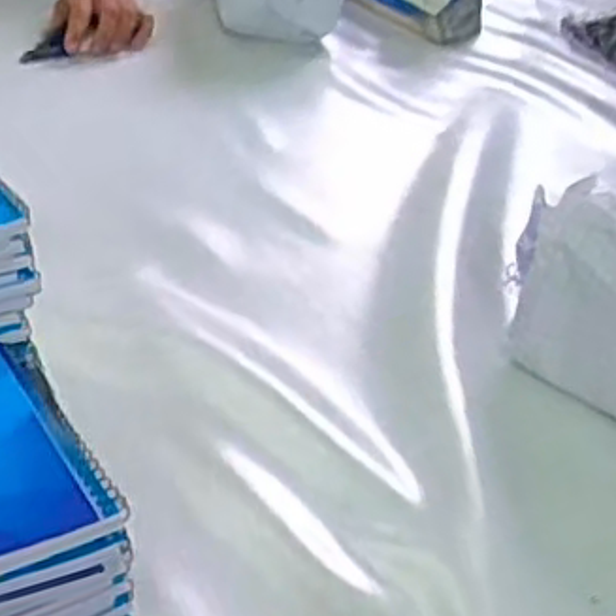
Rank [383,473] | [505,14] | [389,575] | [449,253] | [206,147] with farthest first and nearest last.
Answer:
[505,14], [206,147], [449,253], [383,473], [389,575]

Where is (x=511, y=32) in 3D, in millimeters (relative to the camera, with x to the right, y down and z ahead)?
(251, -339, 1337)

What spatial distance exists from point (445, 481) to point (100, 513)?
0.817 ft

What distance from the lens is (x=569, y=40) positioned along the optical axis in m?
1.263

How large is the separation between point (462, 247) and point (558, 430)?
0.229 metres

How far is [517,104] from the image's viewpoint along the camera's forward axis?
1082 mm

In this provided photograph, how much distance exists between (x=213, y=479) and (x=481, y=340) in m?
0.238

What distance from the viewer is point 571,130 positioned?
1.042m

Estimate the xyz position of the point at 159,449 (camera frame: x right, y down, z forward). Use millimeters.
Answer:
(-87, 83, 651)

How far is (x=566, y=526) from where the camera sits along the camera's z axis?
25.03 inches

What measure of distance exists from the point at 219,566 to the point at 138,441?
0.326 ft

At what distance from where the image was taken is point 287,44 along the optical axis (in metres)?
1.167

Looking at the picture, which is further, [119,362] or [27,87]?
[27,87]

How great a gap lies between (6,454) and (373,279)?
385 millimetres

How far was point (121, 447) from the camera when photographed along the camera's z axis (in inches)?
25.69

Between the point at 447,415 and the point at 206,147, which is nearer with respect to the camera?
the point at 447,415

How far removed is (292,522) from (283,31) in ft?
2.229

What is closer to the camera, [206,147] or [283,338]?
[283,338]

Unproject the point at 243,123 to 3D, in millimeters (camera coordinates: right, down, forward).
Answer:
(-60, -172, 1013)

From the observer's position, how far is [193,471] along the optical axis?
0.638 m

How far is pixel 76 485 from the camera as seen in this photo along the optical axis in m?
0.469

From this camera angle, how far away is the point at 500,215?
887 mm

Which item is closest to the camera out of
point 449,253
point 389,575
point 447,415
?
point 389,575
